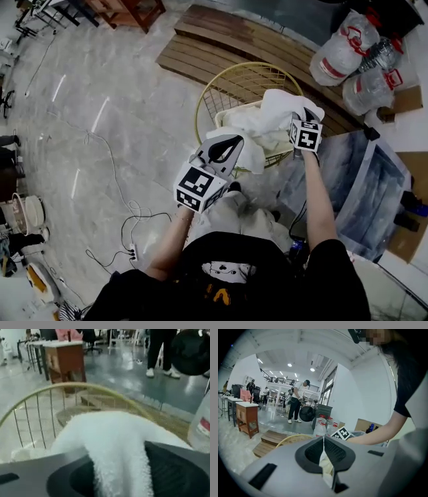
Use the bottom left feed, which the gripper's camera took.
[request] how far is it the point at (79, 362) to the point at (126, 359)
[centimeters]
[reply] Approximately 139.5 centimeters.
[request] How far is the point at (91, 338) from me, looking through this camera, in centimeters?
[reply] It's roughly 301.6 centimeters from the lens.
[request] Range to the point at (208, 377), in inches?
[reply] Roughly 54.2 inches.
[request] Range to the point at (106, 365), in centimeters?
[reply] It's roughly 209.7 centimeters from the lens.
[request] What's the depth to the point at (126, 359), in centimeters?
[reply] Maybe 248.2 centimeters.
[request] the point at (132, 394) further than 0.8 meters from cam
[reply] Yes
